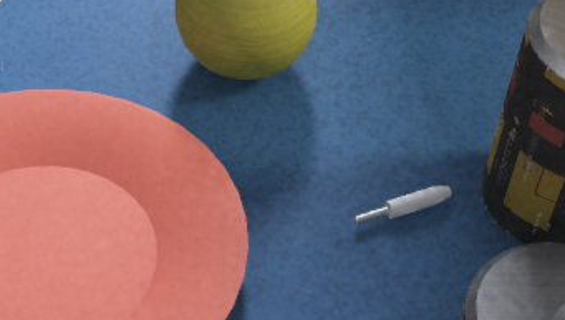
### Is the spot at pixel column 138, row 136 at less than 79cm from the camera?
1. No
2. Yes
2

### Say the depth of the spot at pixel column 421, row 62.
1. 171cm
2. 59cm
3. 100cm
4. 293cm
2

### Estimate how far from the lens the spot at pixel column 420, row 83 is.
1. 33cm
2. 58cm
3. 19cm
2

